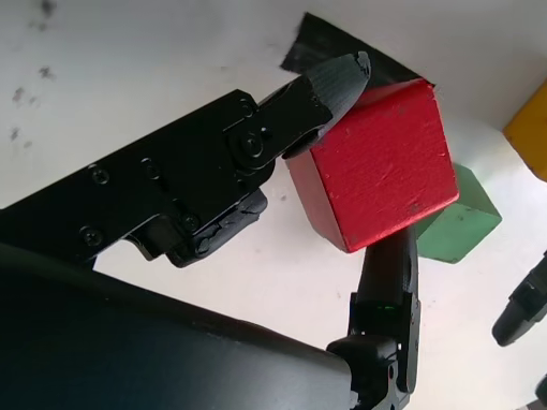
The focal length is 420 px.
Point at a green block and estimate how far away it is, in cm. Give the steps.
Location: (448, 234)
Opposite edges: (435, 259), (481, 186)
Apparent size = √((481 - 435)² + (259 - 186)²) = 86 px
Actual size ≈ 5.2 cm
Depth = focal length · actual size / apparent size = 420 · 5.2 / 86 = 25.4 cm
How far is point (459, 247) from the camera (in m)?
0.262
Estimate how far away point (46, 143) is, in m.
0.212
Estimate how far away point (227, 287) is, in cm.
31.6
